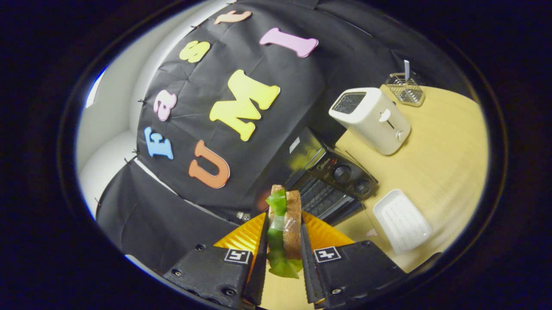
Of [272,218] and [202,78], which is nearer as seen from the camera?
[272,218]

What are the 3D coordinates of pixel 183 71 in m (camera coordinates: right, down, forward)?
(-0.632, -0.655, 0.556)

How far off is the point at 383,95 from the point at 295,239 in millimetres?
353

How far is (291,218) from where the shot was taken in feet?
0.36

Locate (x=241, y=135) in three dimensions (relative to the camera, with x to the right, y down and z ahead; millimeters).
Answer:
(-210, -145, 756)

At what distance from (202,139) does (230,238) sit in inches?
33.71

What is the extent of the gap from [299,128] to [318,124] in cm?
9.7

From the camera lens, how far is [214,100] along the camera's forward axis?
2.203 feet

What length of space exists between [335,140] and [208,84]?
2.631ft

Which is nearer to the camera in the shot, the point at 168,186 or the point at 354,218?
the point at 354,218

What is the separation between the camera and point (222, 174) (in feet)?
2.81

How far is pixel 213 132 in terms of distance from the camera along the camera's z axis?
2.516ft

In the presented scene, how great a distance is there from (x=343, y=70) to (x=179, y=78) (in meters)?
0.99

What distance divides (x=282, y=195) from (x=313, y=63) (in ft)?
2.29

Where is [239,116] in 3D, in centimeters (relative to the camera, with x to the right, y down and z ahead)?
(-21.4, -25.8, 70.4)

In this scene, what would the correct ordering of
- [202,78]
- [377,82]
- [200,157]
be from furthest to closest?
[200,157]
[202,78]
[377,82]

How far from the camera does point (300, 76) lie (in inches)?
21.57

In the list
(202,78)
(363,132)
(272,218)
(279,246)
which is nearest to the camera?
(279,246)

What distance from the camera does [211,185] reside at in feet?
2.97

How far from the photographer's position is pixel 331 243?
0.07 m

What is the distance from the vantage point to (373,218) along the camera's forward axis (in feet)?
0.83

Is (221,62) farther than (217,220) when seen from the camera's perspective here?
No

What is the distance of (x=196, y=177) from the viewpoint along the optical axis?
0.89m
